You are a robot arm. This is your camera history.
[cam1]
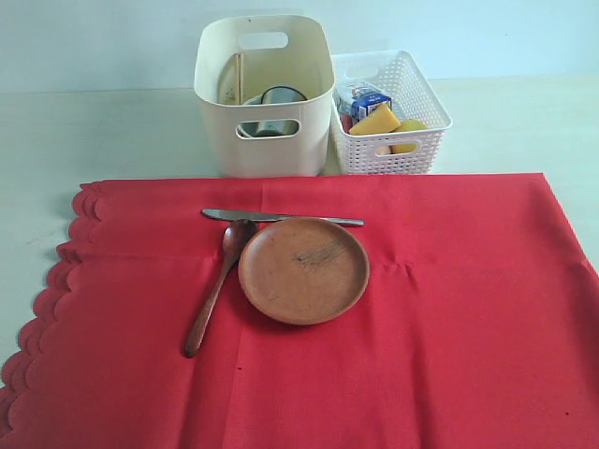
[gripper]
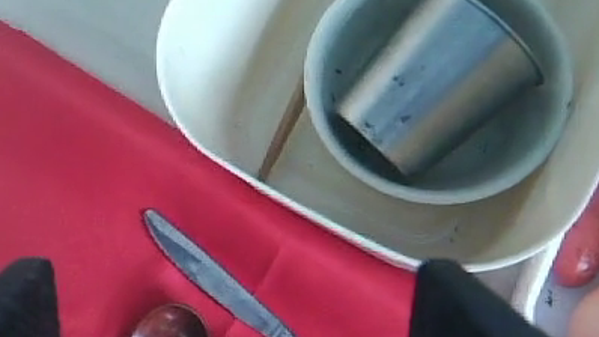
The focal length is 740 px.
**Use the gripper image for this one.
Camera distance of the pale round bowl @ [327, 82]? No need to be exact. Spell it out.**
Three hundred ninety millimetres

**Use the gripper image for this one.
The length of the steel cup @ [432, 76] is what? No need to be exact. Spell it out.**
Eighty-two millimetres

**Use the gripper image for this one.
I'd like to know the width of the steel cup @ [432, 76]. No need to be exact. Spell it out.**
Fifty-eight millimetres

